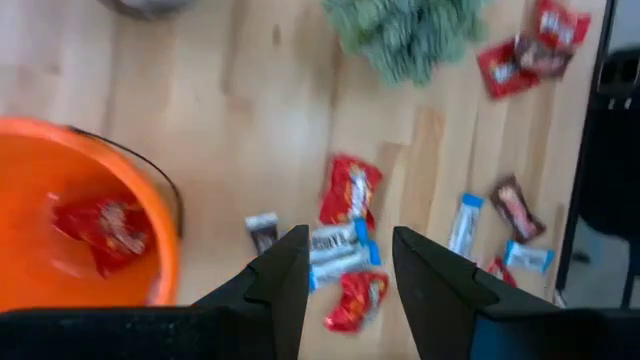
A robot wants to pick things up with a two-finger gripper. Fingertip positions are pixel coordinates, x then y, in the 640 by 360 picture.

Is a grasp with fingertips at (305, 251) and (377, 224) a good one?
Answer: Yes

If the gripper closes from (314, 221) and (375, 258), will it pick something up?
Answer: No

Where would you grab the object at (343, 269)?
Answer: [[306, 252], [381, 239]]

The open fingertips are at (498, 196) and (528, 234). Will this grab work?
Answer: No

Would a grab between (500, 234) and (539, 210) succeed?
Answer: Yes

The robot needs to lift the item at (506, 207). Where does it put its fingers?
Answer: [[497, 243], [536, 210]]

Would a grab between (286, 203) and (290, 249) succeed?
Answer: No

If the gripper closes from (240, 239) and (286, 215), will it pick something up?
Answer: Yes

